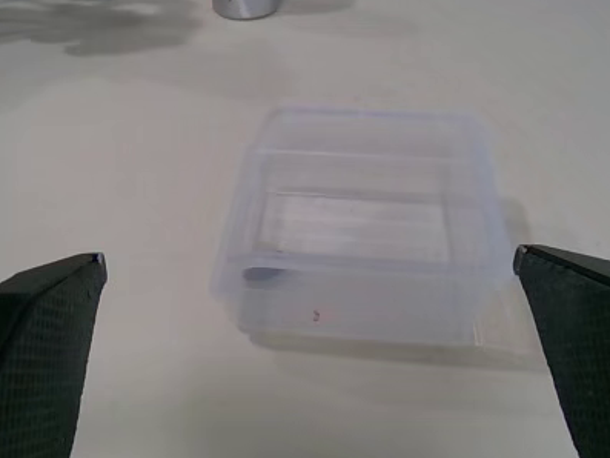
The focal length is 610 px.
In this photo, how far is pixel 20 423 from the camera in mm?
66

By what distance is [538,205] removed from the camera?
29.3cm

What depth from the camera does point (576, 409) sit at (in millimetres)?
88

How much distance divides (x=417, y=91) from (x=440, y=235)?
13.3cm

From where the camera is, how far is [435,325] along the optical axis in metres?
0.24

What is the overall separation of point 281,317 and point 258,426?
0.05 meters

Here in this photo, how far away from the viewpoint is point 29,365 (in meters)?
0.07

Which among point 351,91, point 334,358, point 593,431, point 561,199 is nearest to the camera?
point 593,431

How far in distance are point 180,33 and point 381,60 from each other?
152 mm

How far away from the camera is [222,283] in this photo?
0.775ft

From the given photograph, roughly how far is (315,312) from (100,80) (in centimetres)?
24.6

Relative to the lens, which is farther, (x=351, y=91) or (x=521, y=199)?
(x=351, y=91)

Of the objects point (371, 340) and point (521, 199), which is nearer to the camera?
point (371, 340)

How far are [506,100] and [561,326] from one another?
299 mm

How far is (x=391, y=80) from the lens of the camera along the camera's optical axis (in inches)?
15.30

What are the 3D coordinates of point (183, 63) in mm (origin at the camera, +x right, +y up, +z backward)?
(-84, 114, -408)

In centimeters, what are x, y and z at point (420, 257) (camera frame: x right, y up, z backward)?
(5.0, -1.2, -26.8)

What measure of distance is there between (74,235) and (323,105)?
16.6cm

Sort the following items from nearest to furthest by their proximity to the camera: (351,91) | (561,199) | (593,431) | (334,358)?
1. (593,431)
2. (334,358)
3. (561,199)
4. (351,91)

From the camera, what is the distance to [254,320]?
0.24 m

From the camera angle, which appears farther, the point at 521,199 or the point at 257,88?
the point at 257,88

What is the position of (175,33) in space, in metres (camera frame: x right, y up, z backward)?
(-0.097, 0.147, -0.443)

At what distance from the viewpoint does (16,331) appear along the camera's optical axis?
0.07 metres
